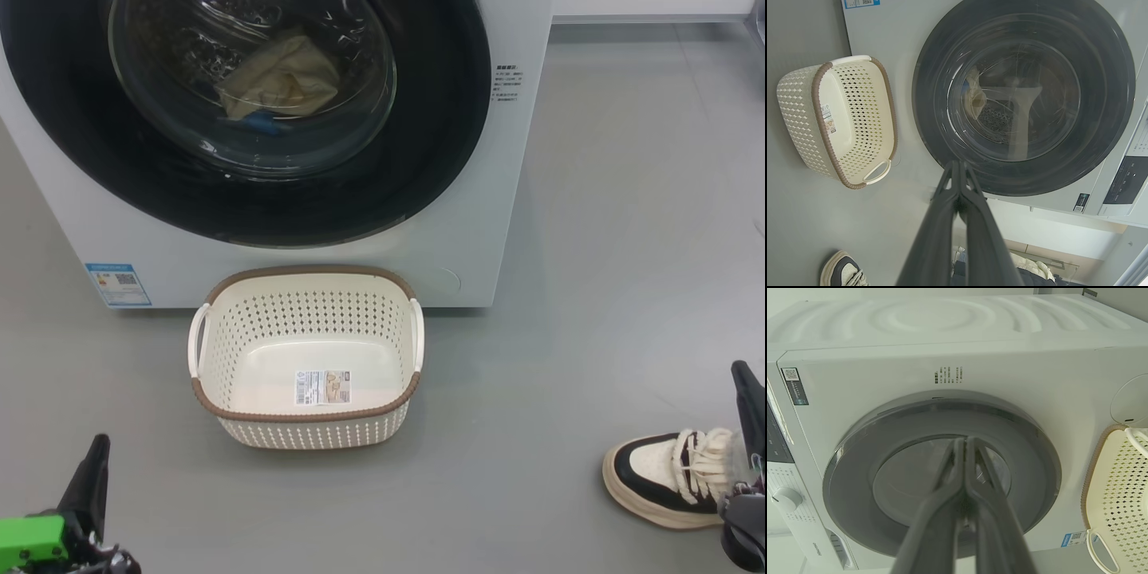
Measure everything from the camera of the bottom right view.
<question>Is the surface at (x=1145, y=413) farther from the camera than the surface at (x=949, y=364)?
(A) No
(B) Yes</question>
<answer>(B) Yes</answer>
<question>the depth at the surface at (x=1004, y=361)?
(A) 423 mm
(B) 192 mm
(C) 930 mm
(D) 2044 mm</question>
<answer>(A) 423 mm</answer>
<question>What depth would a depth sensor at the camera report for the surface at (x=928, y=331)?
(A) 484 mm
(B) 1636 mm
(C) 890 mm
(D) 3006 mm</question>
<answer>(A) 484 mm</answer>
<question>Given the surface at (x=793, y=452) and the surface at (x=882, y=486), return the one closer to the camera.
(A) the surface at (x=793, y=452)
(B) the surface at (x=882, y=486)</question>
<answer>(A) the surface at (x=793, y=452)</answer>
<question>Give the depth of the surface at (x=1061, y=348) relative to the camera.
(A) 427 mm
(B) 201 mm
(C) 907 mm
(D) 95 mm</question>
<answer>(A) 427 mm</answer>
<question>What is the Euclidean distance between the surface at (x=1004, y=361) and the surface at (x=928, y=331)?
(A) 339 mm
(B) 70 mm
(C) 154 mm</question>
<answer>(C) 154 mm</answer>
